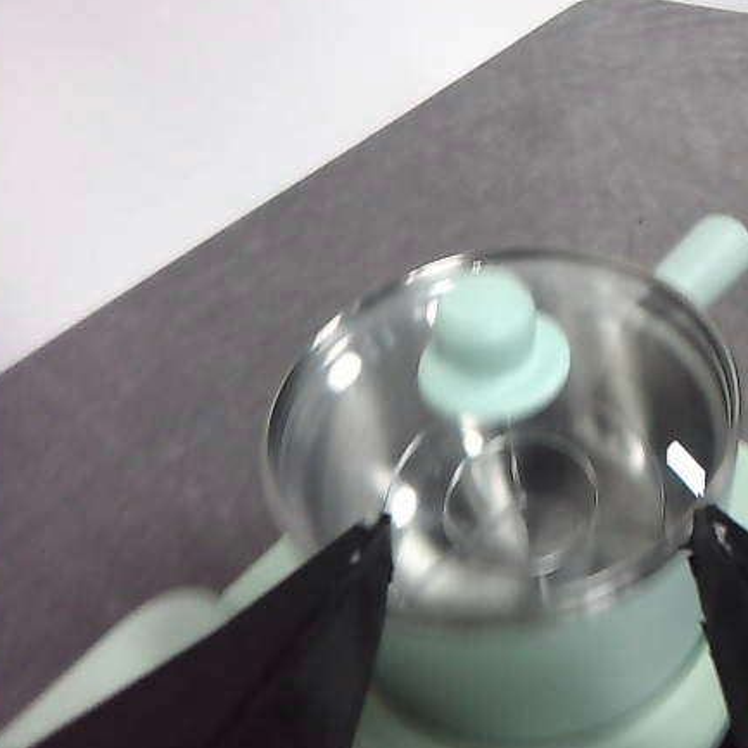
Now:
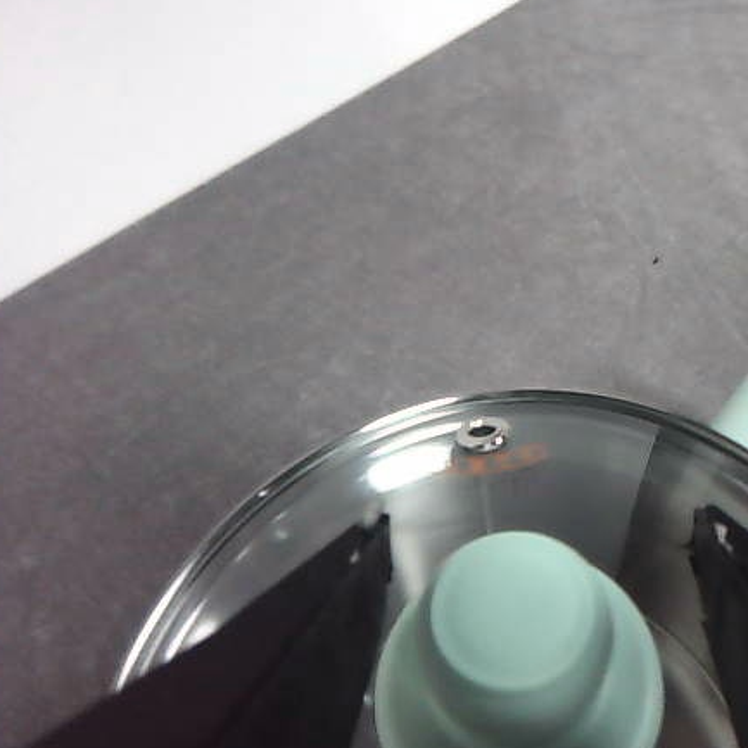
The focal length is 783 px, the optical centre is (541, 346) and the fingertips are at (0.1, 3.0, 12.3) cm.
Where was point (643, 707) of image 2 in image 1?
[557, 365]
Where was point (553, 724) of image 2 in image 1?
[507, 361]
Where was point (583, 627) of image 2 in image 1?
[521, 320]
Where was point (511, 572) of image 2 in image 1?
[483, 298]
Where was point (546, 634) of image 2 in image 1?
[502, 322]
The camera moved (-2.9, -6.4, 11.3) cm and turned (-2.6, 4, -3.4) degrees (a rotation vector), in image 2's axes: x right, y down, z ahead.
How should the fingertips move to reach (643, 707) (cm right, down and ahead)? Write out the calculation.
Same point in image 1: (557, 365)
Lens distortion: small
Without the rotation = (557, 365) rotated by (2.6, -4, 3.4) degrees = (502, 329)
Disparity in y = 329 - 707 = -378 px
Pixels from centre = 329 - 346 = -17 px
Depth = (focal length · move down - pixels from centre · move ahead) / disparity = (783 · (-6.4) - (-17) · 11.3) / (-378) = (-5011.2 - (-192.1)) / (-378) = -4819.1 / (-378) = 12.7 cm
Right of the camera = (x - centre x) · depth / focal length = (643 - 541) · 12.7 / 783 = 1.7 cm
Down from the camera = (y - centre y) · depth / focal length = (707 - 346) · 12.7 / 783 = 5.9 cm
Offset = (right, down, depth) - fingertips = (1.7, 5.9, 12.7) - (0.1, 3.0, 12.3) = (1.6, 2.9, 0.4) cm
Between the fingers? no
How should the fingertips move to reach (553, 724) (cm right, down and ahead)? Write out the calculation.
Same point in image 1: (507, 361)
Lens distortion: small
Without the rotation = (507, 361) rotated by (2.6, -4, 3.4) degrees = (452, 322)
Disparity in y = 322 - 724 = -402 px
Pixels from centre = 322 - 346 = -24 px
Depth = (focal length · move down - pixels from centre · move ahead) / disparity = (783 · (-6.4) - (-24) · 11.3) / (-402) = (-5011.2 - (-271.2)) / (-402) = -4740 / (-402) = 11.8 cm
Right of the camera = (x - centre x) · depth / focal length = (553 - 541) · 11.8 / 783 = 0.2 cm
Down from the camera = (y - centre y) · depth / focal length = (724 - 346) · 11.8 / 783 = 5.7 cm
Offset = (right, down, depth) - fingertips = (0.2, 5.7, 11.8) - (0.1, 3.0, 12.3) = (0.1, 2.7, -0.5) cm
Between the fingers? no
